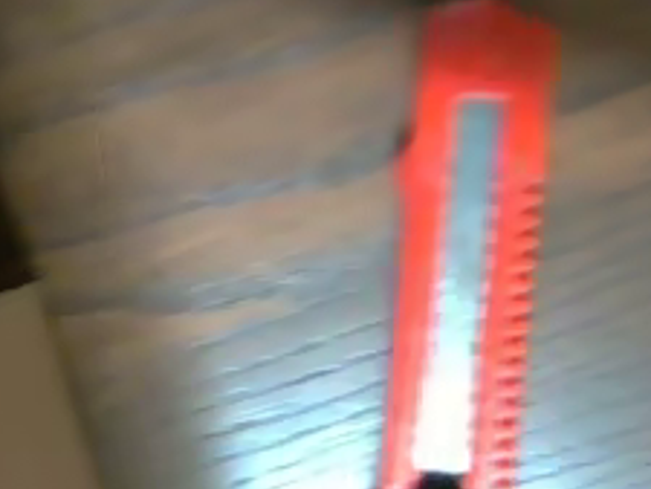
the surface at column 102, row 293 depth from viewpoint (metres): 0.195
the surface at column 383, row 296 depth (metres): 0.189
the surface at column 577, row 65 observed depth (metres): 0.179
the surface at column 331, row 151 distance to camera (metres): 0.186
